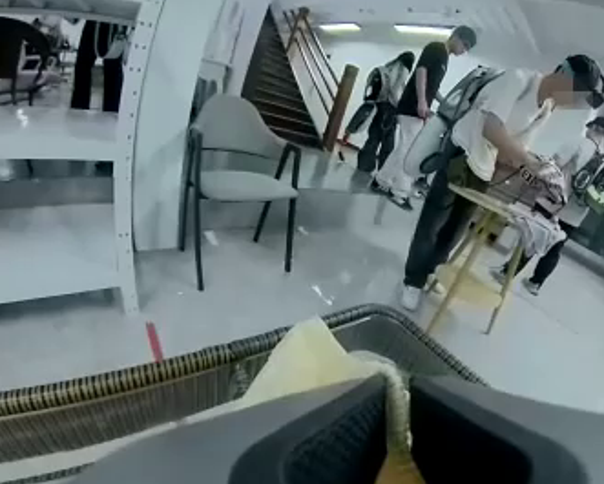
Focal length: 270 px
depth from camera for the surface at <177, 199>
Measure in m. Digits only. 1.356
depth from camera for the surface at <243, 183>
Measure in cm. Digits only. 125.9
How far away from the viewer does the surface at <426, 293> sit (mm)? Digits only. 1547
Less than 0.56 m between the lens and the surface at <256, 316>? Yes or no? no
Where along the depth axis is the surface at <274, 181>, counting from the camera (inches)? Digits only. 53.7
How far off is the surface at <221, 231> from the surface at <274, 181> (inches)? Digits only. 20.5
